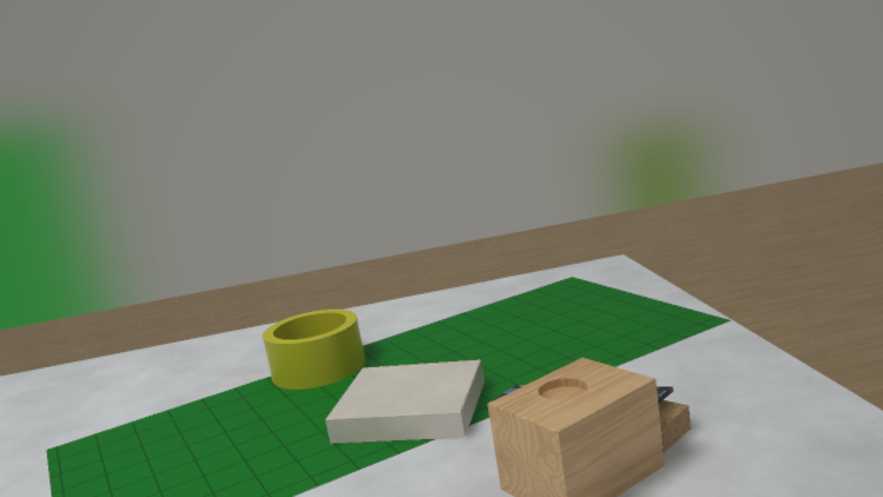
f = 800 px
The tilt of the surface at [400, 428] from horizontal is 90 degrees.
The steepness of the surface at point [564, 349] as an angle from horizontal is 0 degrees.
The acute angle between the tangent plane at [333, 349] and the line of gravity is 0 degrees.
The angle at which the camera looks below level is 14 degrees.
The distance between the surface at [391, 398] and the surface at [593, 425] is 9 in.
